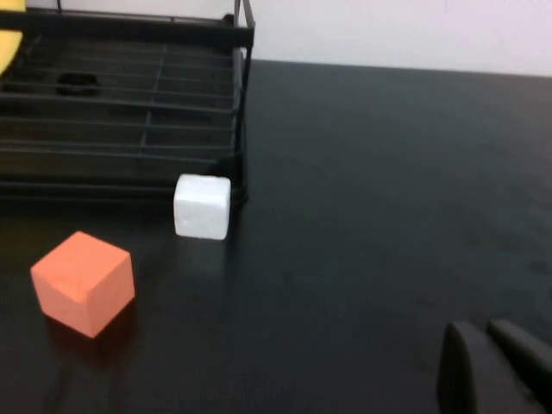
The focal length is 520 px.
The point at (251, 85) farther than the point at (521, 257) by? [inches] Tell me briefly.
Around 6.1 in, I think.
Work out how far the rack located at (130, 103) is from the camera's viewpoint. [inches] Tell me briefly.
Somewhere near 17.2 in.
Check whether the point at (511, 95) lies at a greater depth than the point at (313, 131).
yes
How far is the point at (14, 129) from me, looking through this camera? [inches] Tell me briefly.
16.5 in, roughly.
